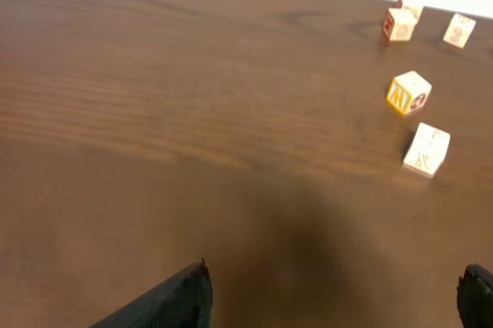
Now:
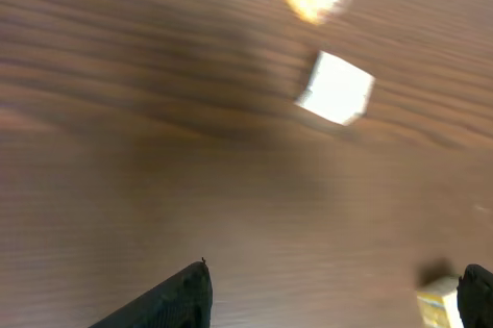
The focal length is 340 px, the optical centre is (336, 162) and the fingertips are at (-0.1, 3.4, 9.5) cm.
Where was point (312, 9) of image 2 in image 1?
[407, 106]
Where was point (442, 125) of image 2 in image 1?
out of view
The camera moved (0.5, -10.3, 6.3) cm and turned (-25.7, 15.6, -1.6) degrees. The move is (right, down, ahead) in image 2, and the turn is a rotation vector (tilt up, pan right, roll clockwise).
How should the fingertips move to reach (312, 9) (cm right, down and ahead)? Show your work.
Match in image 1: (407, 106)
Lens distortion: small
With the camera's turn undone = (407, 106) rotated by (25.7, -15.6, 1.6) degrees = (321, -73)
Parallax in y = -73 - 9 = -82 px
Pixels from centre = -73 - 162 = -235 px
Depth = (focal length · move down - pixels from centre · move ahead) / parallax = (340 · (-10.3) - (-235) · 6.3) / (-82) = (-3502 - (-1480.5)) / (-82) = -2021.5 / (-82) = 24.7 cm
Right of the camera = (x - centre x) · depth / focal length = (312 - 336) · 24.7 / 340 = -1.7 cm
Down from the camera = (y - centre y) · depth / focal length = (9 - 162) · 24.7 / 340 = -11.1 cm
Offset = (right, down, depth) - fingertips = (-1.7, -11.1, 24.7) - (-0.1, 3.4, 9.5) = (-1.6, -14.5, 15.2) cm
If I closed now, would that point be between the fingertips? no
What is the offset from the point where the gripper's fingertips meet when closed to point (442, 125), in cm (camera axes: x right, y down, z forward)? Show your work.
Match in image 1: out of view, so can't triangulate
Depth by eye ≈ 29.0 cm
Right of the camera = (x - centre x) · depth / focal length = (442 - 336) · 29.0 / 340 = 9.0 cm
Down from the camera = (y - centre y) · depth / focal length = (125 - 162) · 29.0 / 340 = -3.2 cm
Offset = (right, down, depth) - fingertips = (9.0, -3.2, 29.0) - (-0.1, 3.4, 9.5) = (9.1, -6.6, 19.5) cm
If I closed now, would that point be between the fingertips? no
